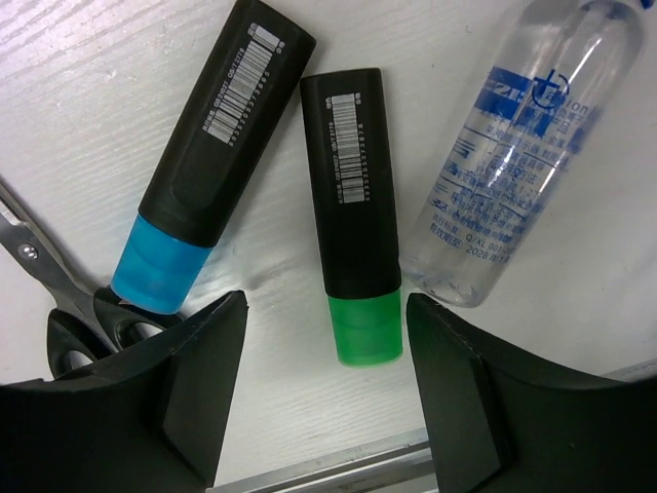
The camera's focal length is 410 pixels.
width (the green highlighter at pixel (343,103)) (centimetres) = 2.5
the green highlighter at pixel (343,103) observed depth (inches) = 4.4
